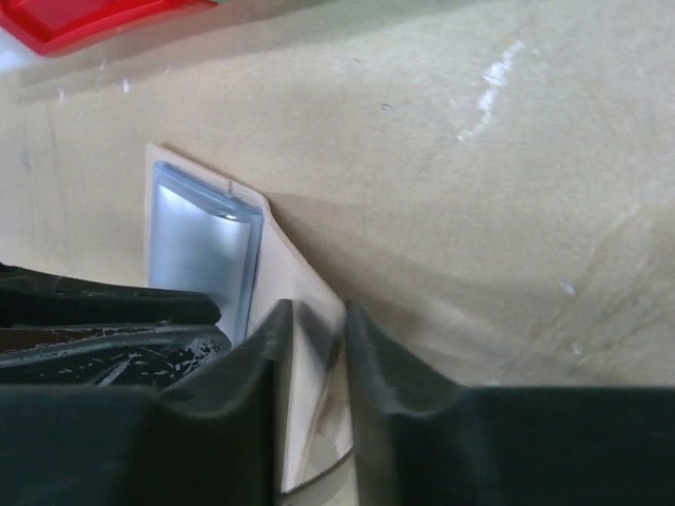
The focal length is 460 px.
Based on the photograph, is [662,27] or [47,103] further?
[47,103]

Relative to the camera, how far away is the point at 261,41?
0.577ft

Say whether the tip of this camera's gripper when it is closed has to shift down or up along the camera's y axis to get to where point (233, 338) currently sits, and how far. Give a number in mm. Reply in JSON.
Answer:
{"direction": "down", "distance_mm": 23}

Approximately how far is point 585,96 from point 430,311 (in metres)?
0.08

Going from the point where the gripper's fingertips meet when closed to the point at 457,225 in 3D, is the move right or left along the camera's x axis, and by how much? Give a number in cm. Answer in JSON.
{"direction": "right", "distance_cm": 4.5}

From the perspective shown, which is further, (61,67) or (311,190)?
(61,67)

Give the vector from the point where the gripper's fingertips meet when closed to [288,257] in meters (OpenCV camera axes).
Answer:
(-0.014, -0.016, 0.034)

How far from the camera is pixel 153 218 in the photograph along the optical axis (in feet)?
0.78

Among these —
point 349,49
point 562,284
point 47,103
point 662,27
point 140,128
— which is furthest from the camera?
point 47,103

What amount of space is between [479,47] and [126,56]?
179 mm

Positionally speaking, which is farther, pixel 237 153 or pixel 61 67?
pixel 61 67

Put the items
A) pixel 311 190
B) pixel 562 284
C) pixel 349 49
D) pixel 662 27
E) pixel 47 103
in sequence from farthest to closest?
pixel 47 103
pixel 311 190
pixel 349 49
pixel 562 284
pixel 662 27

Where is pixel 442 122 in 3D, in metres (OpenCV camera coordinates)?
(0.032, -0.040, 0.143)

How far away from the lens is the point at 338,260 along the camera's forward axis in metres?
0.18

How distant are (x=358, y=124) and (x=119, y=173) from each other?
0.532 feet

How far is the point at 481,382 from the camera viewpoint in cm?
15.8

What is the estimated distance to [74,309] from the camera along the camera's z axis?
0.540 feet

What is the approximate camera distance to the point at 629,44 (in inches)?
4.43

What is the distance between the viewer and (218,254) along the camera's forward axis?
0.21m

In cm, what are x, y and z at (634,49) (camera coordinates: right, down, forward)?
(7.1, -4.9, 11.2)

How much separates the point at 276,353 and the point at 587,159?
0.10 metres

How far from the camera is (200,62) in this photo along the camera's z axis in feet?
0.65

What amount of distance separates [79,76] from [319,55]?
0.17 meters

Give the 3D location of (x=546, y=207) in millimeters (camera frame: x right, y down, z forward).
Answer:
(60, -13, 132)

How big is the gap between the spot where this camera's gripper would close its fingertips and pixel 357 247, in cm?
3.5

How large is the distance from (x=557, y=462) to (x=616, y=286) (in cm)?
11.4

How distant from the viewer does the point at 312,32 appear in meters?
0.16
